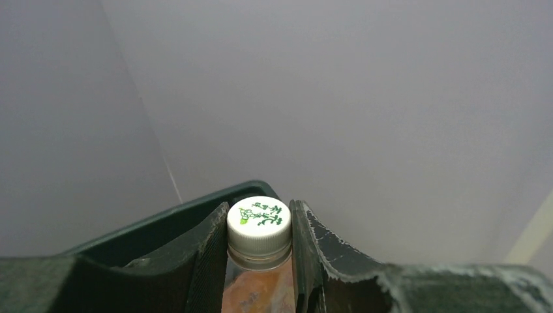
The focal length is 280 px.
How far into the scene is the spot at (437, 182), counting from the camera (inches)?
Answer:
17.0
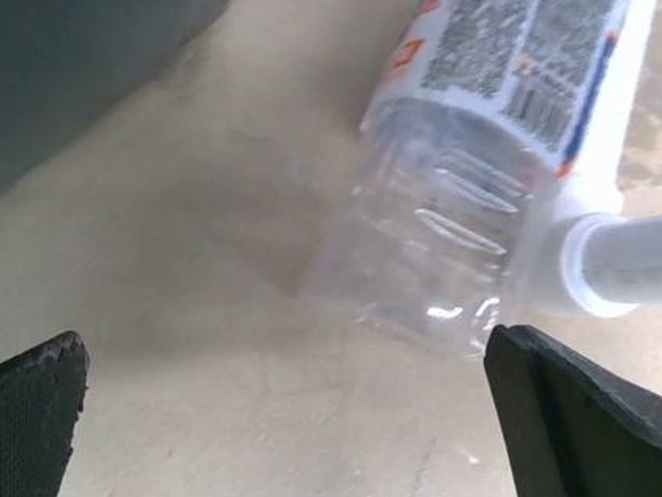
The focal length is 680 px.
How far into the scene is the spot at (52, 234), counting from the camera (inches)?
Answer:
8.7
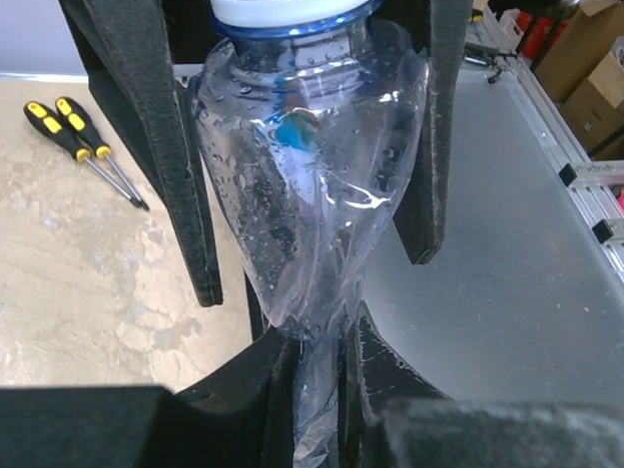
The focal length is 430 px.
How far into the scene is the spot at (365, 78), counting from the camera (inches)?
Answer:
3.8
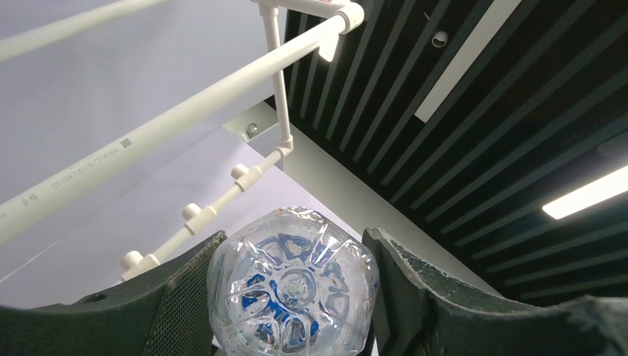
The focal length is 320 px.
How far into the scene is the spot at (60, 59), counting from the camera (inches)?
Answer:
22.3
